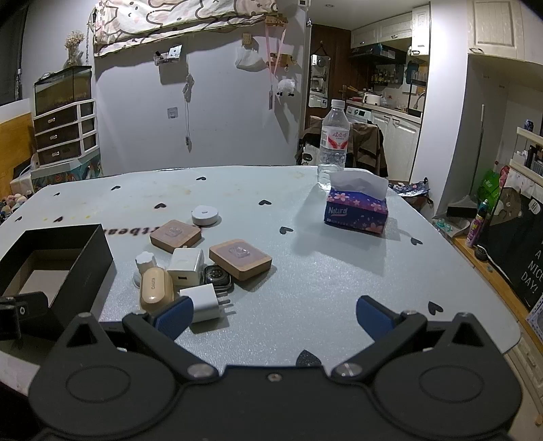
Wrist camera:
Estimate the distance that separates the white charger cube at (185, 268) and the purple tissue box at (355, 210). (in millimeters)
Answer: 297 mm.
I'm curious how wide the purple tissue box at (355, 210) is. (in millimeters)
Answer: 66 mm.
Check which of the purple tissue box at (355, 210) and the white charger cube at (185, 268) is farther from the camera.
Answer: The purple tissue box.
